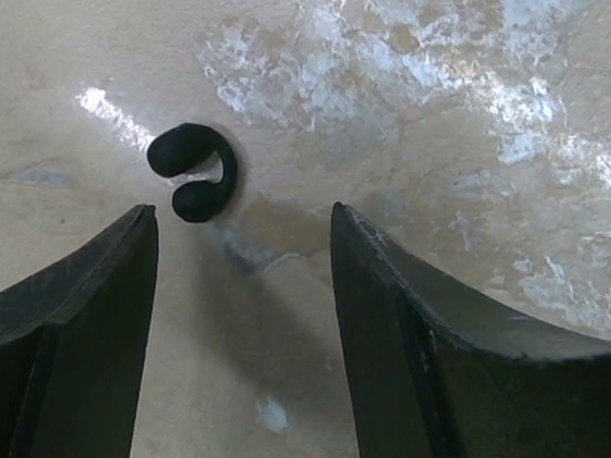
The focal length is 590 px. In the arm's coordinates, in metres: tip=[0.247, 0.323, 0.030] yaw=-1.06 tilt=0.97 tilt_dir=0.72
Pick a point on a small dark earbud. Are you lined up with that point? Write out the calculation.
Small dark earbud: pixel (190, 144)
Where the gripper would land if lowered straight down: (260, 213)
Error right in the picture ≈ -0.020 m
Error up in the picture ≈ 0.019 m
Picture right, in the arm's axes = (cos(yaw), sin(yaw)) = (cos(-1.06), sin(-1.06)) = (0.489, -0.872)
Picture up, in the arm's axes = (-sin(yaw), cos(yaw)) = (0.872, 0.489)
Move = error right × picture right + error up × picture up = -0.020 × (0.489, -0.872) + 0.019 × (0.872, 0.489) = (0.007, 0.027) m
Goal = tip + move = (0.247, 0.323) + (0.007, 0.027) = (0.254, 0.350) m
Length of the move = √(0.007² + 0.027²) = 0.028 m
Lined up (within 0.02 m)? 0.028 ≥ 0.02, so no
